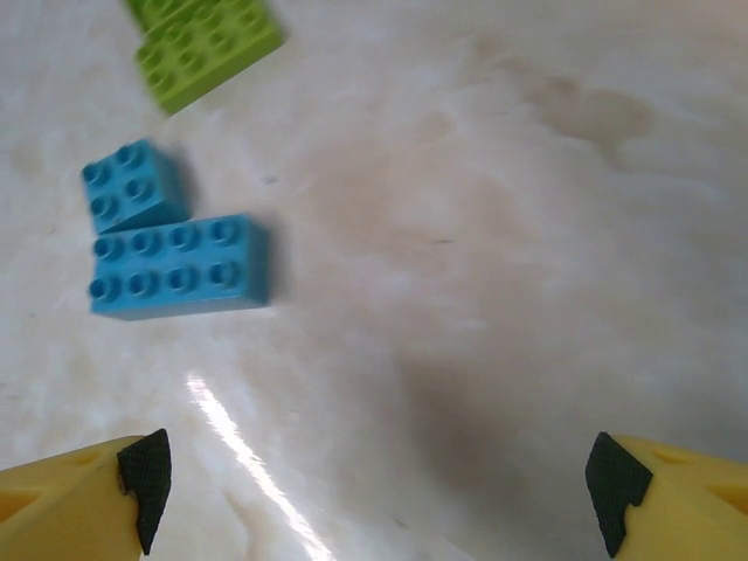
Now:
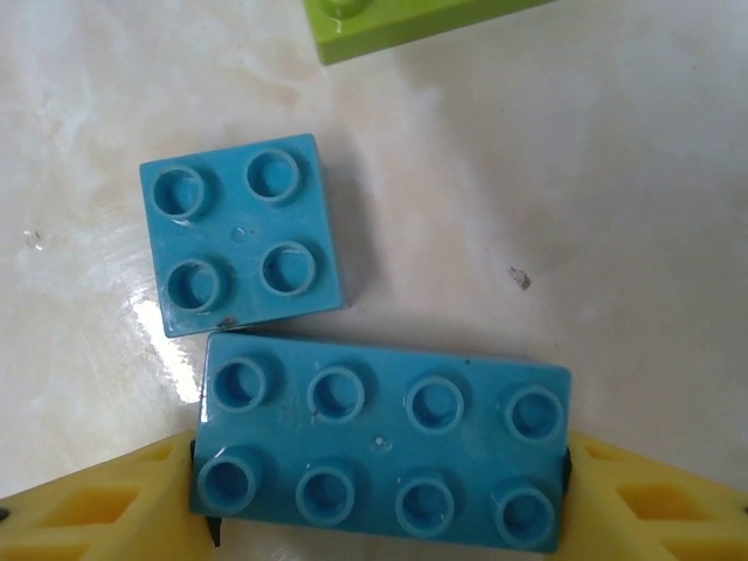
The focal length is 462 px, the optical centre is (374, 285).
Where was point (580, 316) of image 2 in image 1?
[299, 187]
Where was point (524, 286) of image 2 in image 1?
[269, 183]
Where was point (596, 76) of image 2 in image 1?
[291, 78]
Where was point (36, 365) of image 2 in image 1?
[55, 287]
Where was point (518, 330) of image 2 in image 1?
[270, 204]
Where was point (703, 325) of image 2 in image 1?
[363, 172]
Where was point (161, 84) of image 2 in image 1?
[101, 149]
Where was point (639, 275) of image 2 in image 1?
[326, 159]
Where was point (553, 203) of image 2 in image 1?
[278, 140]
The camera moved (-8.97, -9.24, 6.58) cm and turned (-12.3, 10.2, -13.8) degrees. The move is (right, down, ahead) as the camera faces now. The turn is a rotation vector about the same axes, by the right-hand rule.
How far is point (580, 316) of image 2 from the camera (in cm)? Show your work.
In image 1: (299, 187)
Lens distortion: small
With the camera's turn undone = (299, 187) rotated by (12.3, -10.2, 13.8) degrees = (244, 42)
Parallax in x = 244 - 580 = -336 px
Pixels from centre = 244 - 374 = -130 px
Depth = (focal length * move right - pixels from centre * move ahead) / parallax = (462 * (-8.97) - (-130) * 6.58) / (-336) = (-4144.14 - (-855.4)) / (-336) = -3288.74 / (-336) = 9.8 cm
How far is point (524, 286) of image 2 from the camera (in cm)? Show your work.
In image 1: (269, 183)
Lens distortion: small
With the camera's turn undone = (269, 183) rotated by (12.3, -10.2, 13.8) degrees = (210, 26)
Parallax in x = 210 - 524 = -314 px
Pixels from centre = 210 - 374 = -164 px
Depth = (focal length * move right - pixels from centre * move ahead) / parallax = (462 * (-8.97) - (-164) * 6.58) / (-314) = (-4144.14 - (-1079.12)) / (-314) = -3065.02 / (-314) = 9.8 cm
